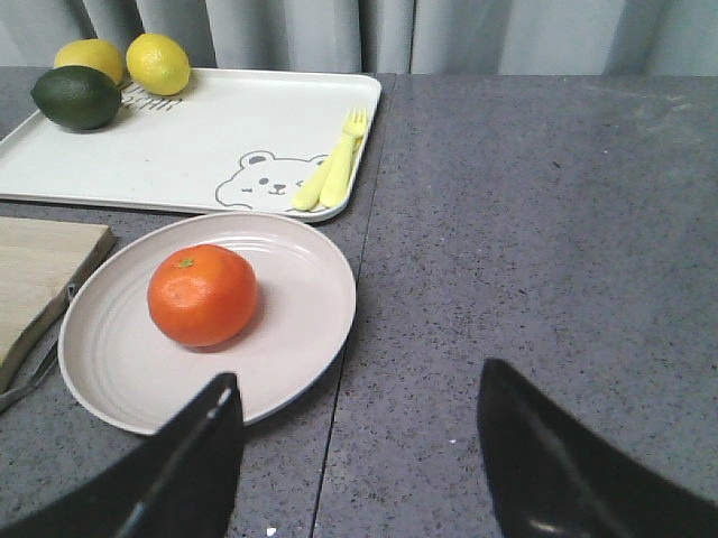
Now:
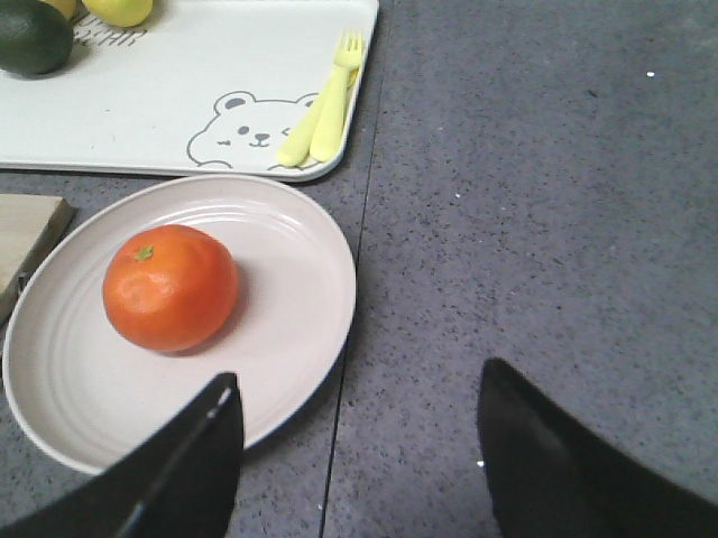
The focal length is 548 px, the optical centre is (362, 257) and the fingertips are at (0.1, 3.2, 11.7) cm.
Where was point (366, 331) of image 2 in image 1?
[361, 339]
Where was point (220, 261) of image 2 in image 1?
[246, 274]
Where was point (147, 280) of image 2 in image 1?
[189, 283]
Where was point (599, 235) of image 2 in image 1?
[557, 273]
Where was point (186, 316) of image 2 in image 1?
[216, 315]
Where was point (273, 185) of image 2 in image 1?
[289, 221]
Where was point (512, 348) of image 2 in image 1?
[482, 355]
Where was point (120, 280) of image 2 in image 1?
[166, 282]
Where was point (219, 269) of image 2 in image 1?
[245, 280]
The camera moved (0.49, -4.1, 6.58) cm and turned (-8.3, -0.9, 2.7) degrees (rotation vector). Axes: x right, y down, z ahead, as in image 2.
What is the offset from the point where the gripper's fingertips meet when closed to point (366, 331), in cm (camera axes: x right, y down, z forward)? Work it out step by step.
Same point in image 1: (361, 339)
Lens distortion: small
Corrected for the turn = (361, 339) rotated by (8.3, 0.9, -2.7) degrees = (372, 259)
Parallax in y = 259 - 331 = -72 px
Pixels from centre = 259 - 257 = 2 px
Depth = (focal length * move down - pixels from centre * move ahead) / parallax = (548 * (-4.1) - 2 * 6.58) / (-72) = (-2246.8 - 13.16) / (-72) = -2259.96 / (-72) = 31.4 cm
Right of the camera = (x - centre x) * depth / focal length = (366 - 362) * 31.4 / 548 = 0.2 cm
Down from the camera = (y - centre y) * depth / focal length = (331 - 257) * 31.4 / 548 = 4.2 cm
Offset = (right, down, depth) - fingertips = (0.2, 4.2, 31.4) - (0.1, 3.2, 11.7) = (0.1, 1.0, 19.7) cm
Would the fingertips close on that exact spot? no
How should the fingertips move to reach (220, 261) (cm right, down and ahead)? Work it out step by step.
Same point in image 1: (246, 274)
Lens distortion: small
Corrected for the turn = (246, 274) rotated by (8.3, 0.9, -2.7) degrees = (253, 200)
Parallax in y = 200 - 261 = -61 px
Pixels from centre = 200 - 257 = -57 px
Depth = (focal length * move down - pixels from centre * move ahead) / parallax = (548 * (-4.1) - (-57) * 6.58) / (-61) = (-2246.8 - (-375.06)) / (-61) = -1871.74 / (-61) = 30.7 cm
Right of the camera = (x - centre x) * depth / focal length = (220 - 362) * 30.7 / 548 = -8.0 cm
Down from the camera = (y - centre y) * depth / focal length = (261 - 257) * 30.7 / 548 = 0.2 cm
Offset = (right, down, depth) - fingertips = (-8.0, 0.2, 30.7) - (0.1, 3.2, 11.7) = (-8.1, -3.0, 19.0) cm
Would the fingertips close on that exact spot? no
